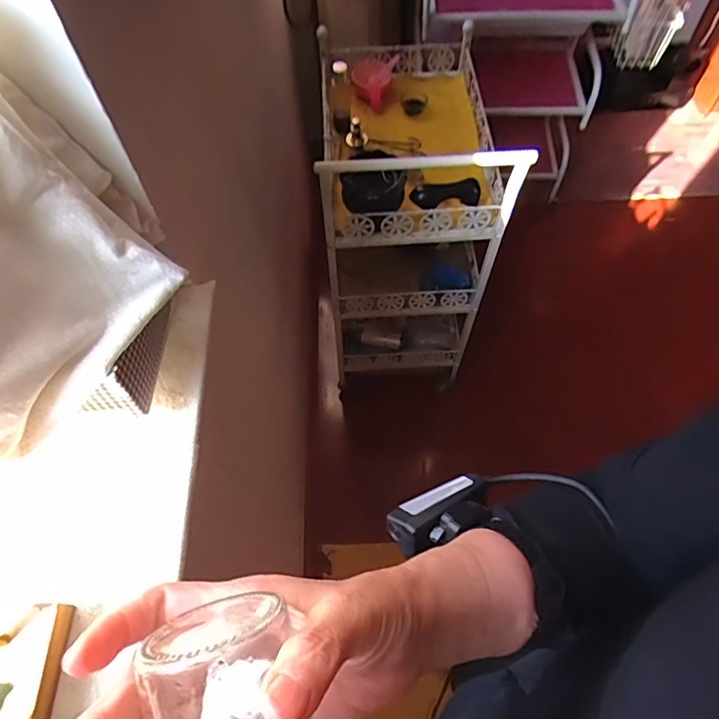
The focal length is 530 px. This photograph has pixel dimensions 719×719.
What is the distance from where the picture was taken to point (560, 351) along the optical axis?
5.123ft

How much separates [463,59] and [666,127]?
121.4 centimetres

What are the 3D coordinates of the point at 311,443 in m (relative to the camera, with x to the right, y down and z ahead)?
(-0.140, 0.243, 1.528)

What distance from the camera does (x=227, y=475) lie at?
1.45m

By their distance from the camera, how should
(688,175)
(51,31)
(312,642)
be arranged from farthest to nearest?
1. (688,175)
2. (51,31)
3. (312,642)

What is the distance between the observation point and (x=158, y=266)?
16.24 inches

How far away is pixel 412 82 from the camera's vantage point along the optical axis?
111.2cm

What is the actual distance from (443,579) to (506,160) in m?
0.70

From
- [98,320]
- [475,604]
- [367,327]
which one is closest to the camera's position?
[475,604]

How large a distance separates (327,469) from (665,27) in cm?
168.1

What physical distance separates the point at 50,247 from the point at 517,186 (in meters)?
0.70

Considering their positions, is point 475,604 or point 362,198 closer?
point 475,604

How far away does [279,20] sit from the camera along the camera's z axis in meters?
1.22

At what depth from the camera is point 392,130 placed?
3.587 ft

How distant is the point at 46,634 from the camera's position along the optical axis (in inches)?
14.28

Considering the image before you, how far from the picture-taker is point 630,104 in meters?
1.79

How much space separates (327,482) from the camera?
5.125ft

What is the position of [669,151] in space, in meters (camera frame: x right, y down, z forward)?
(1.081, -0.725, 1.841)

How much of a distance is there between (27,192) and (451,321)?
3.624ft

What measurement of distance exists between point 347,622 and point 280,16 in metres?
1.38

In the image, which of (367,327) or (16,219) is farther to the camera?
(367,327)

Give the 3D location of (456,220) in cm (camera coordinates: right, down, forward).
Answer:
(17.2, -24.5, 93.1)

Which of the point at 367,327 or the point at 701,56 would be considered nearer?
the point at 367,327
